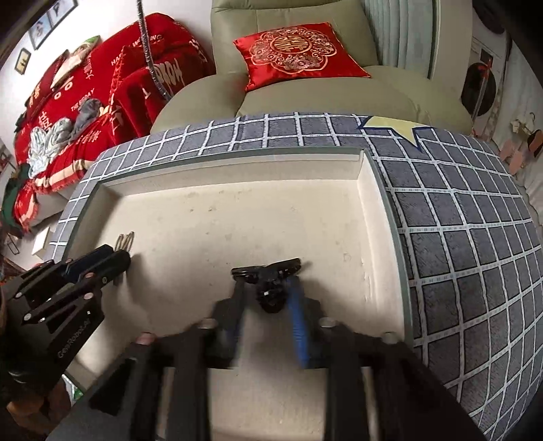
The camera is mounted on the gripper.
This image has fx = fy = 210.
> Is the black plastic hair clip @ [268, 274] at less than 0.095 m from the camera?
no
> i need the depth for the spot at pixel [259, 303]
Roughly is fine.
0.12 m
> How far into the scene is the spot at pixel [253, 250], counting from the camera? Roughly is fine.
0.15 m
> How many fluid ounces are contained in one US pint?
16 US fluid ounces
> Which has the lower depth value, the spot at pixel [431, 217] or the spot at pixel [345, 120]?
the spot at pixel [431, 217]
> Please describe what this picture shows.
A small black object lies in a cream-coloured tray on a table with a checked cloth, with black gripper parts in the foreground and seating with red textiles in the background.
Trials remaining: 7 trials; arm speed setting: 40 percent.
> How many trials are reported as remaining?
7 trials
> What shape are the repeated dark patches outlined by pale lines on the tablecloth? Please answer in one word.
Square
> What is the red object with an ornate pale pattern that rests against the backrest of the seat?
A cushion
